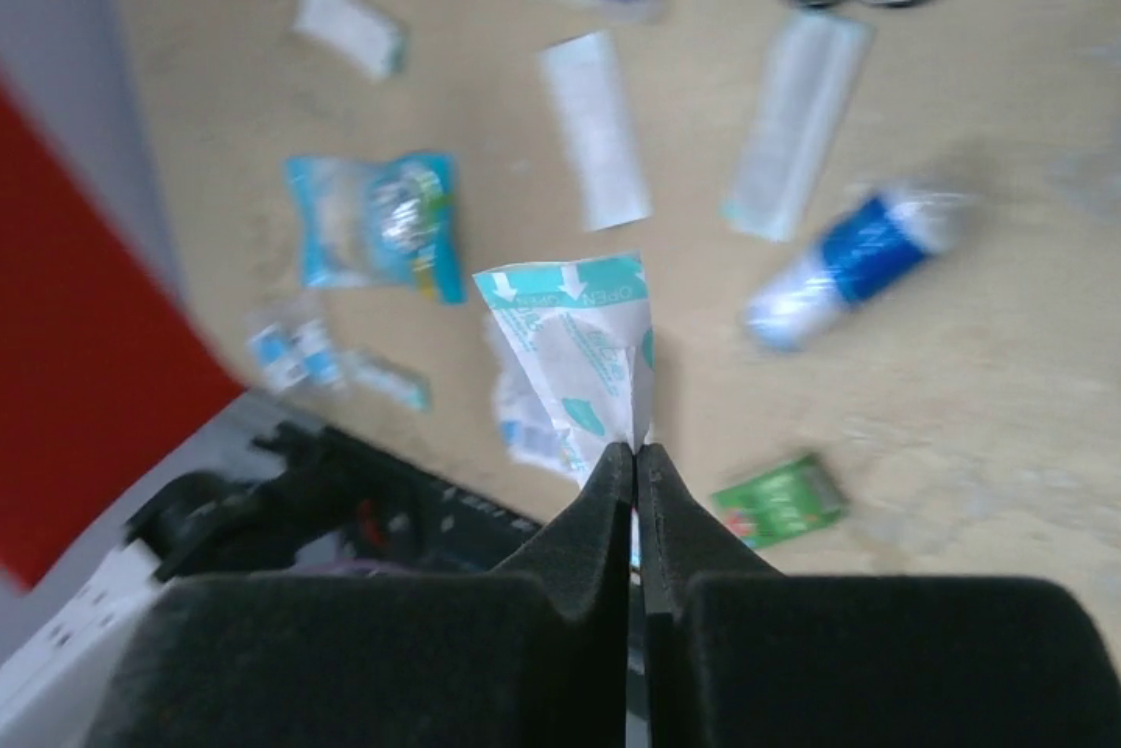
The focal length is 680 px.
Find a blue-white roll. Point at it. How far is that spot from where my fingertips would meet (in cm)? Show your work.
Where the fingertips would meet: pixel (635, 454), depth ≈ 15.0 cm
Blue-white roll: pixel (903, 229), depth ≈ 23.2 cm
Ahead = object depth - fingertip depth = 23.2 - 15.0 = 8.2 cm
Right of the fingertips ≈ 9.1 cm
Down from the fingertips ≈ -6.9 cm
Total distance = √(ahead² + right² + down²) = √(8.2² + 9.1² + (-6.9)²) = 14.1 cm
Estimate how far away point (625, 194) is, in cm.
33.2
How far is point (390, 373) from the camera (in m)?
0.505
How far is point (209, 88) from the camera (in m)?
0.529
